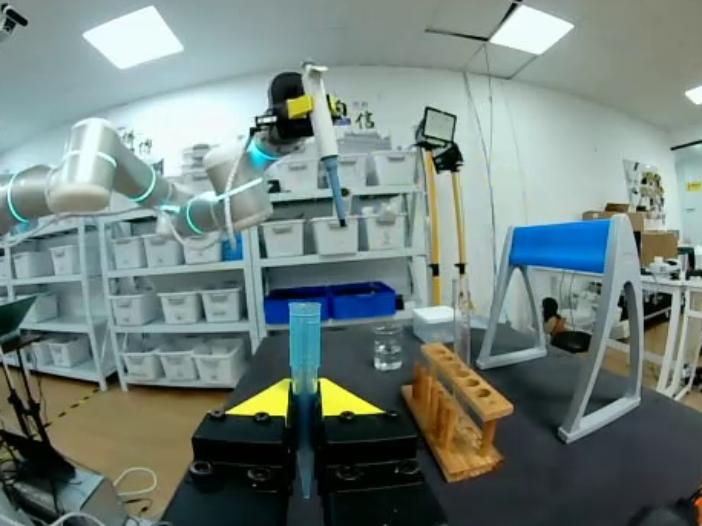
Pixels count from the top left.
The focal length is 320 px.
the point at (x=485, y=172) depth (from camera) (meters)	2.72
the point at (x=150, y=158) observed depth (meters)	2.39
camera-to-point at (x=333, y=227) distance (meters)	1.98
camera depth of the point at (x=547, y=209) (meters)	2.83
